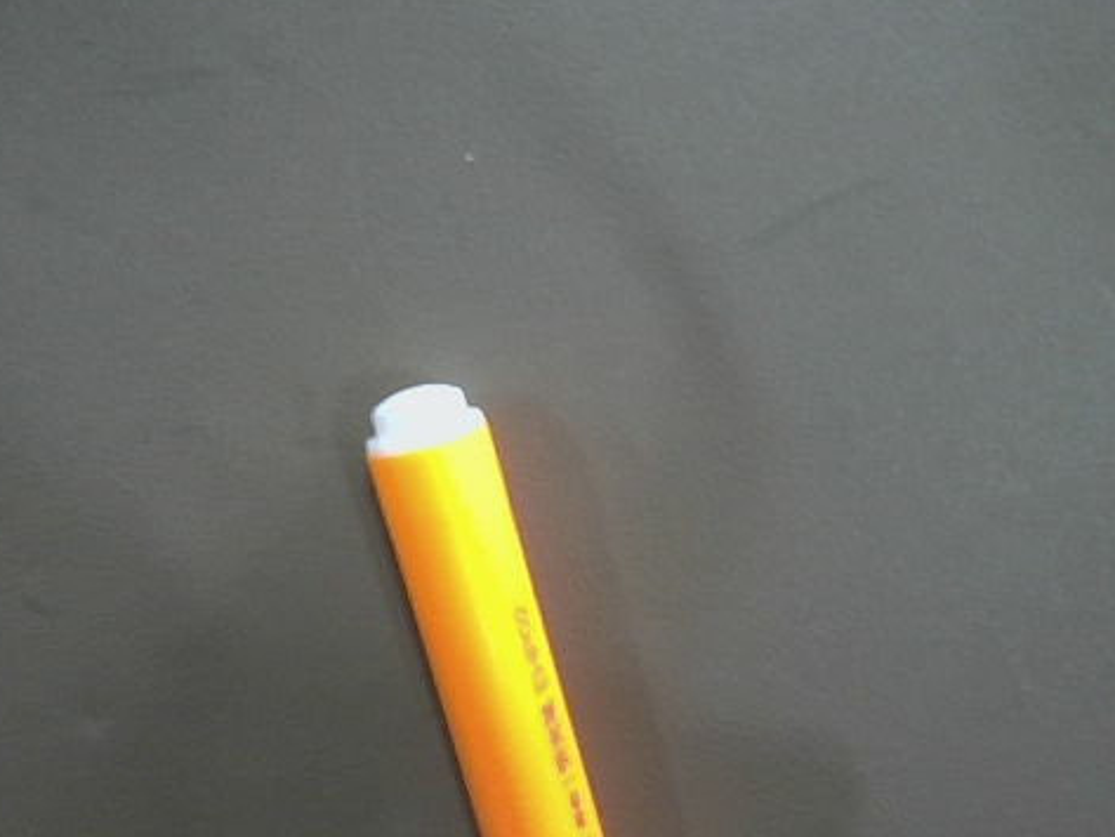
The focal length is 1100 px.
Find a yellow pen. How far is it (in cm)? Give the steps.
Pixel: (432, 460)
Edge pixels: (436, 683), (549, 649)
Span in pixels = √((549 − 436)² + (683 − 649)²) = 118 px
Actual span ≈ 1.5 cm
Distance from the camera = focal length × actual span ÷ span in pixels = 1100 × 1.5 ÷ 118 = 14.0 cm
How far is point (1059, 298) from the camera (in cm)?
14.7
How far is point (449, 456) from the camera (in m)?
0.134
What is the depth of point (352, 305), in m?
0.146
